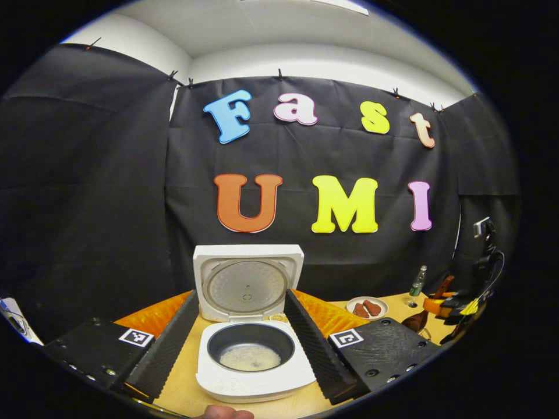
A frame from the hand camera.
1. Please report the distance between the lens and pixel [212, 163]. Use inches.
33.4 inches
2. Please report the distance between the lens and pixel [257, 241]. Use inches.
33.8 inches
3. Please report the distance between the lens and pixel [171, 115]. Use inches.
30.6 inches
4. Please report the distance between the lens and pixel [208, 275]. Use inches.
13.4 inches
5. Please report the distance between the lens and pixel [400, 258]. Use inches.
32.1 inches
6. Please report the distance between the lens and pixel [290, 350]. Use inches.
12.3 inches
